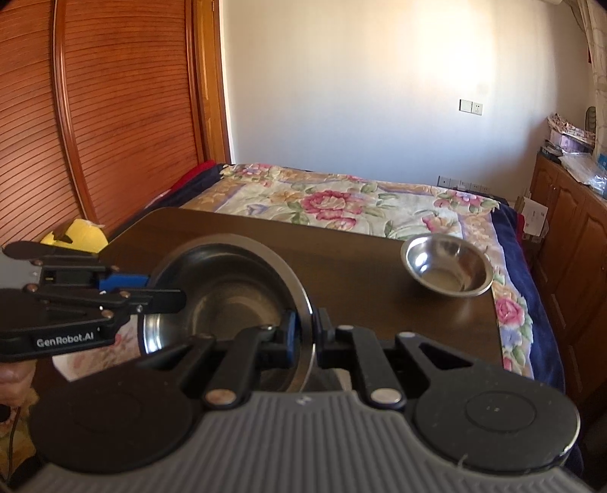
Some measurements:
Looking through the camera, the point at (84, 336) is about 4.2 inches away.
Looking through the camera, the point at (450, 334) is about 11.1 inches away.
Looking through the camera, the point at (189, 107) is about 45.1 inches away.
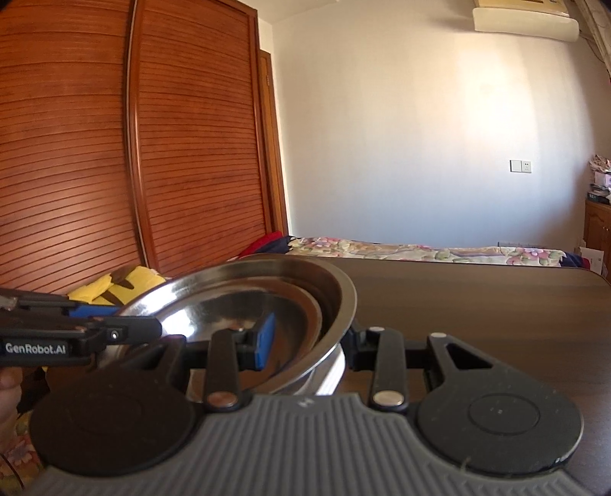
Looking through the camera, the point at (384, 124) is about 75.5 inches away.
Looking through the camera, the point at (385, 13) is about 62.6 inches away.
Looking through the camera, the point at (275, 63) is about 85.6 inches away.
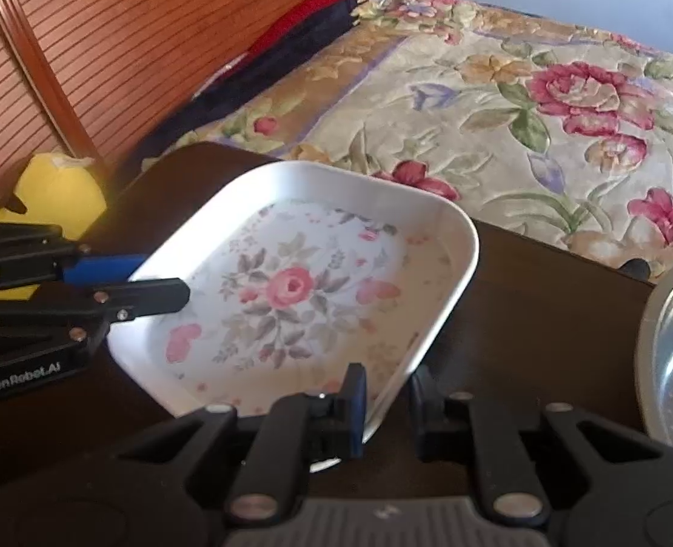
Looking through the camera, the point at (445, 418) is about 3.7 inches away.
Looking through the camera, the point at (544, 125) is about 26.4 inches away.
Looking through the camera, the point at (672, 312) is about 5.5 inches away.
